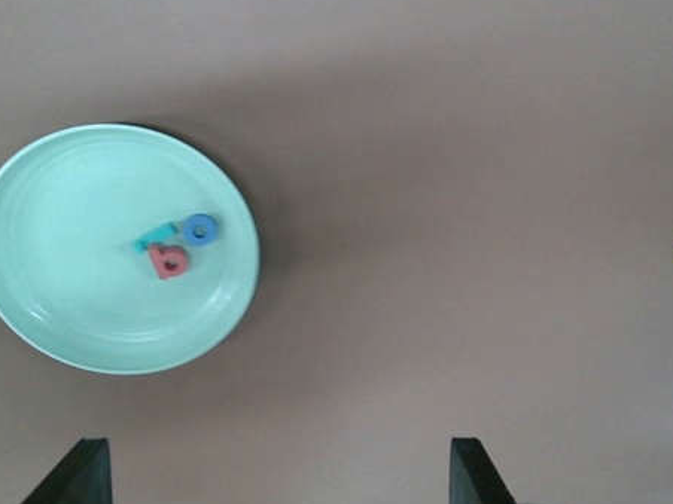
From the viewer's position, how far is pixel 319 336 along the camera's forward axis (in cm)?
49.6

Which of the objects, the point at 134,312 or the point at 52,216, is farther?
the point at 134,312

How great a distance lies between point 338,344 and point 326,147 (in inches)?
6.80

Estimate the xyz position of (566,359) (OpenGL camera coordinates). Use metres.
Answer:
(0.217, -0.101, -0.552)

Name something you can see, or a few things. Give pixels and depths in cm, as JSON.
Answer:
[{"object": "green plate", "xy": [46, 244], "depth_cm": 41.6}]

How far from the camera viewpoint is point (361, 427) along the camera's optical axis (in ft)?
1.78

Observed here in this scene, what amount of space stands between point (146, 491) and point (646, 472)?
520mm

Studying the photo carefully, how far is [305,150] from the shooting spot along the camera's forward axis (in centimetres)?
43.0

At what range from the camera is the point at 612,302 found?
53.5 cm

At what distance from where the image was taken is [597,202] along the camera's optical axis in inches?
19.34

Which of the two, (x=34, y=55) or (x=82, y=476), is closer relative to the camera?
(x=82, y=476)

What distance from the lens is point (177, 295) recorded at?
44.8 cm

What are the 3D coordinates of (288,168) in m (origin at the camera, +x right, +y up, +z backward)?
(-0.037, 0.063, -0.433)

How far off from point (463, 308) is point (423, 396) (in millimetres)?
95

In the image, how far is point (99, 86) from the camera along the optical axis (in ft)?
1.27

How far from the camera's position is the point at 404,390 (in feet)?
1.75

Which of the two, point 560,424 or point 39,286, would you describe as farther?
point 560,424

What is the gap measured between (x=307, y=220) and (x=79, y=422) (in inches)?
10.34
